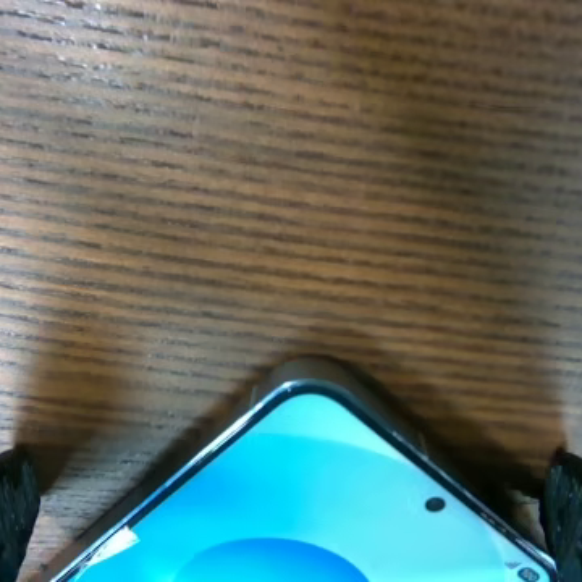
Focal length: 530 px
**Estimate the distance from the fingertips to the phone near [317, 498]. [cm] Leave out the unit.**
0.6

